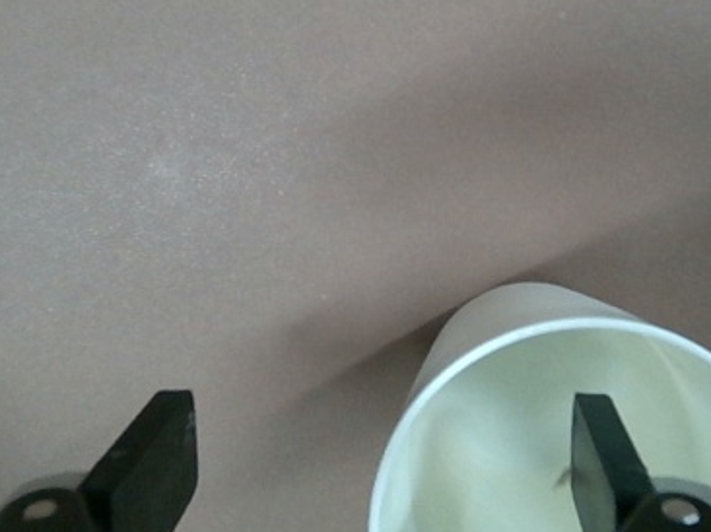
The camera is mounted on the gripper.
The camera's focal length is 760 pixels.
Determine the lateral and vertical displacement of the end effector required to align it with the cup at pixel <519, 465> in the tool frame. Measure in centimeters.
right: 3.5 cm, then down: 2.6 cm
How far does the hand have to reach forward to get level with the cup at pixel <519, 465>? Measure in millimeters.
around 42 mm
